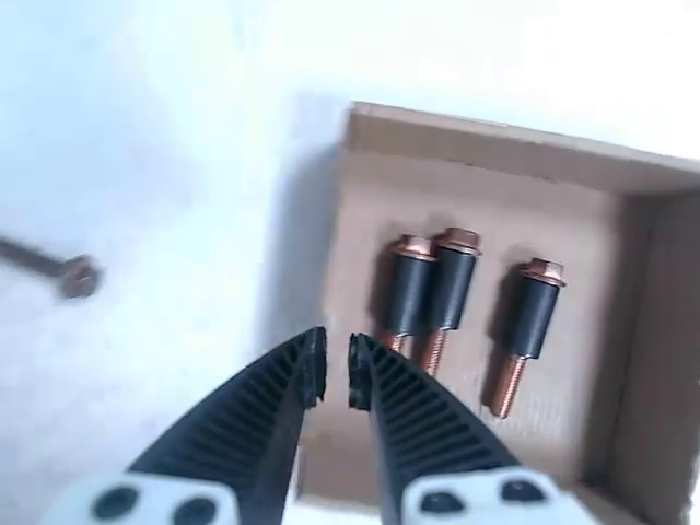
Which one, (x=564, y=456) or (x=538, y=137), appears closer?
(x=538, y=137)

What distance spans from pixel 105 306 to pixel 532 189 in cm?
18.9

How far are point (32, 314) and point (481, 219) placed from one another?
196mm

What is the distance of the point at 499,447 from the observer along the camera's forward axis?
0.088 m

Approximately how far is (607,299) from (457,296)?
0.068m

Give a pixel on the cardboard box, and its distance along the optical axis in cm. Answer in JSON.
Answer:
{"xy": [492, 136], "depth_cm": 16.4}

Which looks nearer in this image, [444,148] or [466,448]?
[466,448]

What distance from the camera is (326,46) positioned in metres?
0.205

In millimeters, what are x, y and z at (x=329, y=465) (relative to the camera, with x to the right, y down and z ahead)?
(-13, 83, 204)

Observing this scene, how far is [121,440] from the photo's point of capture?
0.217 meters

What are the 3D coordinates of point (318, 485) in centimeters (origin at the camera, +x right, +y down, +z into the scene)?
(-1.6, 8.4, 18.7)

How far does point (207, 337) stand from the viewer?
21.4 cm

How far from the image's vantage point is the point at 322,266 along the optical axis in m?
0.213

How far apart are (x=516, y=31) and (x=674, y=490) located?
19.2cm

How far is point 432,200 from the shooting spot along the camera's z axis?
0.211 meters

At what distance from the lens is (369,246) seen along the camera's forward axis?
0.212 metres

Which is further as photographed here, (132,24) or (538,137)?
(132,24)

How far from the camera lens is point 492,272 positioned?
21.5 cm
